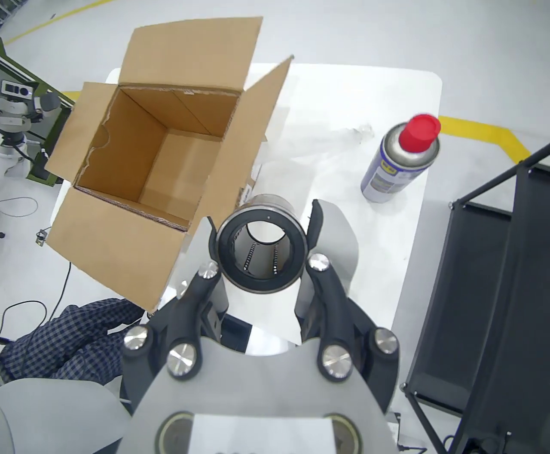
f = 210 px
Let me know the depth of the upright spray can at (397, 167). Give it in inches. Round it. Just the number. 10
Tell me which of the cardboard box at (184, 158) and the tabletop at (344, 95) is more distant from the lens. cardboard box
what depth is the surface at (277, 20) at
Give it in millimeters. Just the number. 1376
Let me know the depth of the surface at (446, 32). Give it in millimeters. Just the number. 1032
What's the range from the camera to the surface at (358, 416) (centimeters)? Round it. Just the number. 5
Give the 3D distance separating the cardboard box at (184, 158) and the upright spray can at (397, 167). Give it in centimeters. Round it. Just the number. 47
